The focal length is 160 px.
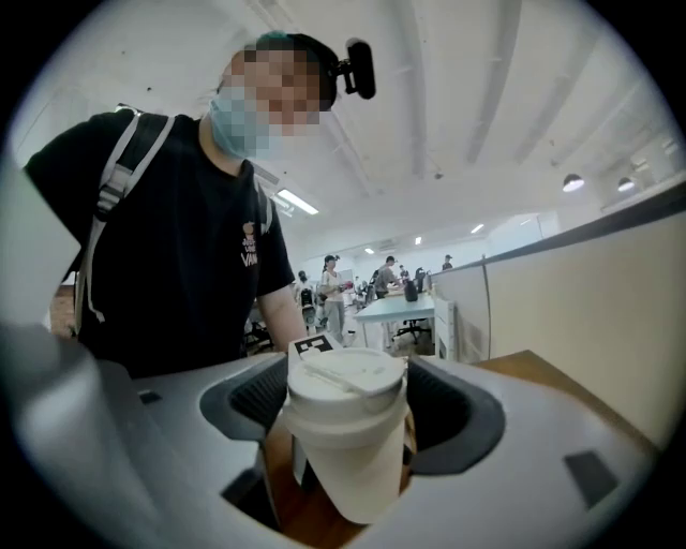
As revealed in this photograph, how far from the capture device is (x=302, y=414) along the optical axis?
0.280 feet

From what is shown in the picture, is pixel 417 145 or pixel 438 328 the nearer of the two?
pixel 438 328

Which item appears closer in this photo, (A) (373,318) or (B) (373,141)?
(A) (373,318)

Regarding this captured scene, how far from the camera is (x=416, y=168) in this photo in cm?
318.5

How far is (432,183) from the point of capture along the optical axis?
3441mm

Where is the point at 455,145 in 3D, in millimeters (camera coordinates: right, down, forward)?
(2214, -2655, 2374)

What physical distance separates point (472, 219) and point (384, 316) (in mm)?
3800

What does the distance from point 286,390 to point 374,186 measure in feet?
14.291

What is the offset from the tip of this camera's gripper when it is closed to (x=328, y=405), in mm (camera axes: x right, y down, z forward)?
(-3, 26, -24)

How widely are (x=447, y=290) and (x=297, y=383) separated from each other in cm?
123.1

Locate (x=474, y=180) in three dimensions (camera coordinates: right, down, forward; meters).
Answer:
(3.090, -2.298, 2.952)

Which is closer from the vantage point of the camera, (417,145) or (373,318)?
(373,318)

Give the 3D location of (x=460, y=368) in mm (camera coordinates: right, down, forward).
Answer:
(64, 51, 72)

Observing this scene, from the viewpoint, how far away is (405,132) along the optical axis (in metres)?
2.246

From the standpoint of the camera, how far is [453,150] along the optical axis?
8.214 feet

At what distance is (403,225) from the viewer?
4.019 metres

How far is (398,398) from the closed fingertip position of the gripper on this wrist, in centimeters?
5.2

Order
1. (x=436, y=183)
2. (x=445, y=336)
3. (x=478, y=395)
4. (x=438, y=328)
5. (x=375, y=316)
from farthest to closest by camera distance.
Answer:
(x=436, y=183) → (x=375, y=316) → (x=438, y=328) → (x=445, y=336) → (x=478, y=395)

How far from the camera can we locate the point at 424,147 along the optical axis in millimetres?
2466

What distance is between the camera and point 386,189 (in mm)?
3904

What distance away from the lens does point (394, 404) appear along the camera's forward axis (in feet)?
0.281

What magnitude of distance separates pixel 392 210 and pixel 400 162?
1.272 meters

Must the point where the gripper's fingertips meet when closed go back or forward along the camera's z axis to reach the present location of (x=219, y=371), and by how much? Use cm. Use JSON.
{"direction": "back", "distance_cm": 4.0}

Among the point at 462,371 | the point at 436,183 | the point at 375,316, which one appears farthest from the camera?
the point at 436,183

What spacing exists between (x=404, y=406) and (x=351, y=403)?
4.6 centimetres

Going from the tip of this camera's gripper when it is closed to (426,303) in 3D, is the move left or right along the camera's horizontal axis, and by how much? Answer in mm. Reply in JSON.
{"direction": "right", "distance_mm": 708}

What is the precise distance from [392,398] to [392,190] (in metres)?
4.647
